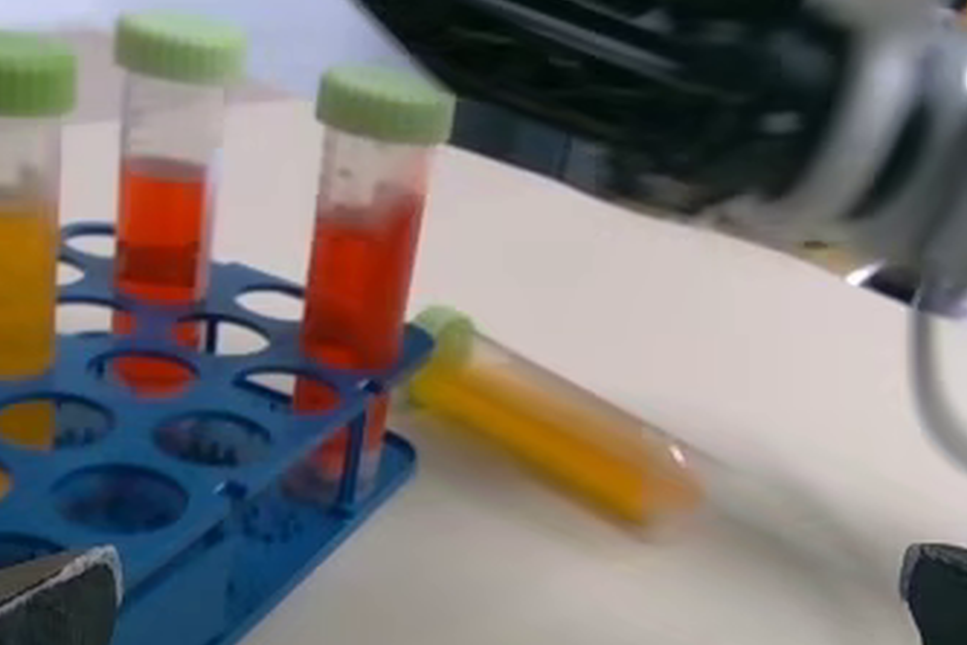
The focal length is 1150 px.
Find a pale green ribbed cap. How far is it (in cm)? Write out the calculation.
Pixel: (193, 50)
Opposite edges: (116, 37), (245, 58)
Size in pixels = sqrt((245 - 116)^2 + (58 - 37)^2) = 131 px
True size: about 3.4 cm
Depth = focal length * true size / size in pixels = 1150 * 3.4 / 131 = 29.8 cm
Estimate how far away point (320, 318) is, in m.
0.31
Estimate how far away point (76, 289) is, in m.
0.34
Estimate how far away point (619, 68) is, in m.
0.26
